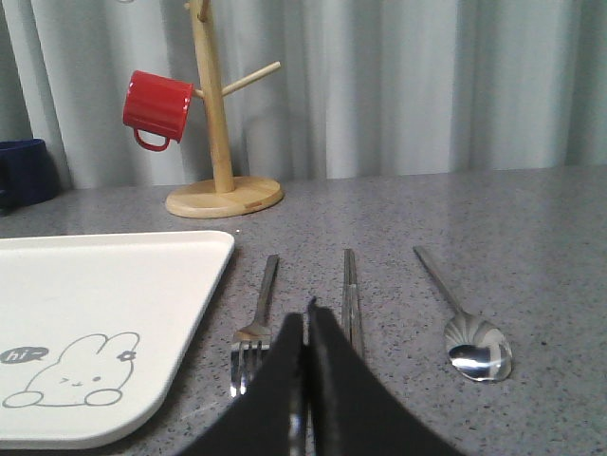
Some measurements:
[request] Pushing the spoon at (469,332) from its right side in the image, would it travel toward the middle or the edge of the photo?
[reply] the middle
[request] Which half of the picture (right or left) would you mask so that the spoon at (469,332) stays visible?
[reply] left
